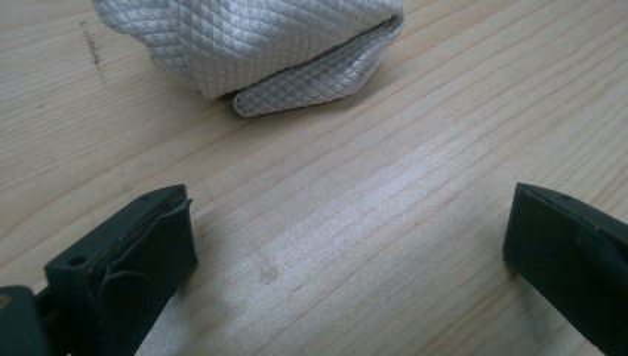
Q1. For this image, is the camera closer to point (248,49) or not, when compared with point (544,37)? Reply YES or NO.
A1. YES

Q2. Estimate the distance from the camera to point (282,244). Give it in cm.
A2. Approximately 10.0 centimeters.

Q3. If I'm looking through this camera, how far away is point (252,295) (cm)?
A3. Point (252,295) sits about 9.3 centimeters away.

Q4. Camera distance of point (89,37) (cm)?
A4. Approximately 13.9 centimeters.

Q5. Depth check: which is nearer the camera, point (434,95) or point (270,215)?
A5. I'd say point (270,215).

Q6. Distance, point (434,95) to point (544,37) (cm)?
A6. Straight line: 6.1 centimeters.

